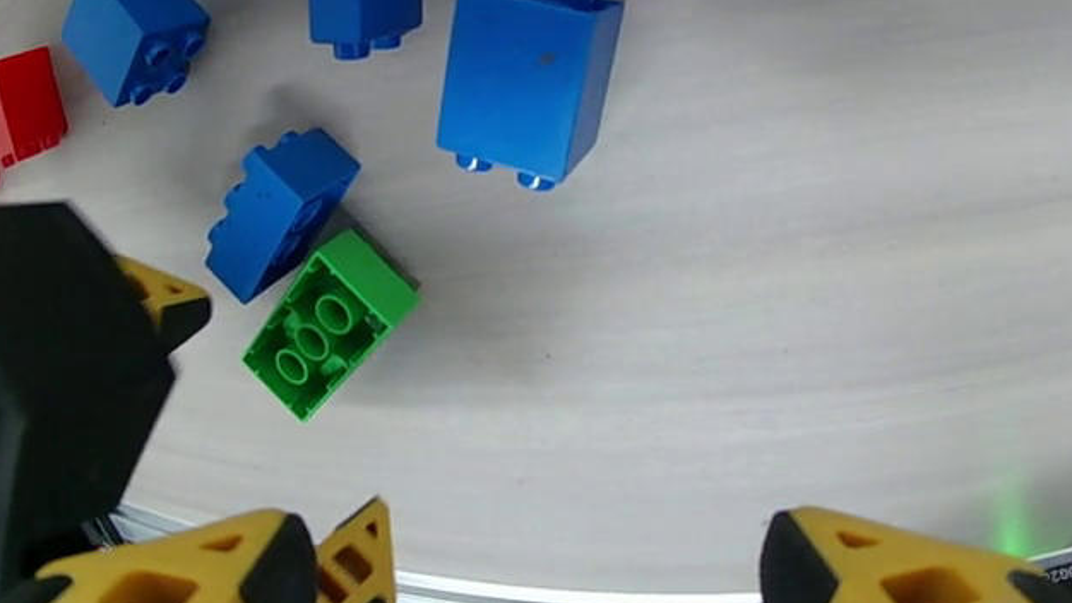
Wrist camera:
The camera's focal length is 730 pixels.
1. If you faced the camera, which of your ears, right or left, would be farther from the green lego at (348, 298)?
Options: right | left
left
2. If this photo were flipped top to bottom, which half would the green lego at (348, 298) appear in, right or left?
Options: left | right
left
